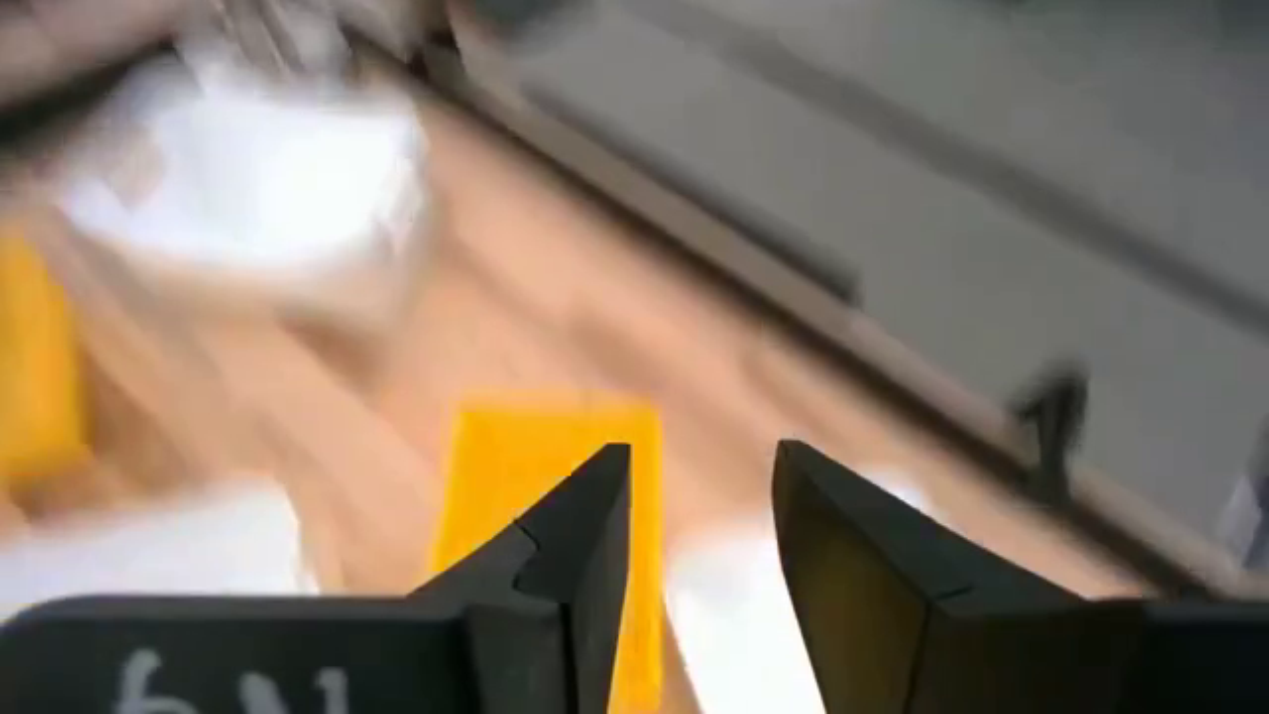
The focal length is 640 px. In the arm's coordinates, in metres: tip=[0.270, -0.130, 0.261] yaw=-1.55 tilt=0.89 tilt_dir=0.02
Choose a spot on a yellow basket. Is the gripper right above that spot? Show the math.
Yellow basket: at (512, 467)
Spot straight below the gripper: (656, 641)
Error right in the picture ≈ -0.084 m
Error up in the picture ≈ 0.097 m
Picture right, in the arm's axes = (cos(yaw), sin(yaw)) = (cos(-1.55), sin(-1.55)) = (0.021, -1.000)
Picture up, in the arm's axes = (-sin(yaw), cos(yaw)) = (1.000, 0.021)
Move = error right × picture right + error up × picture up = -0.084 × (0.021, -1.000) + 0.097 × (1.000, 0.021) = (0.095, 0.086) m
Target = tip + move = (0.270, -0.130) + (0.095, 0.086) = (0.365, -0.044) m
Distance to move = √(0.095² + 0.086²) = 0.128 m
Lined up (within 0.02 m)? 0.128 ≥ 0.02, so no
